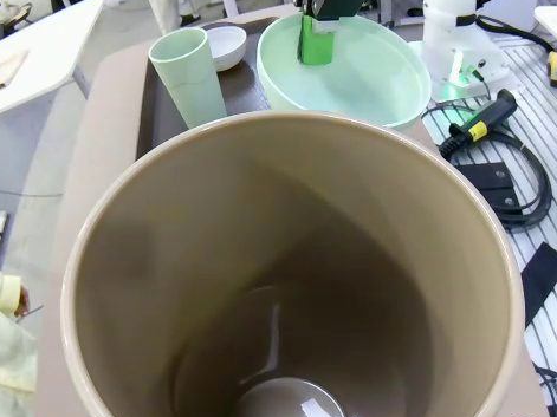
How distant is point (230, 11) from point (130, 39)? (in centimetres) approx 126.5cm
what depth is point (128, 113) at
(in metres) 0.767m from the camera.
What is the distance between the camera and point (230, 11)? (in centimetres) About 214.3cm from the camera.
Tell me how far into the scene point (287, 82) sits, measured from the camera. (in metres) Looks like 0.297m.
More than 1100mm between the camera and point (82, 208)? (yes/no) No.
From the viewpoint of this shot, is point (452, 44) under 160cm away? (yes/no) Yes.
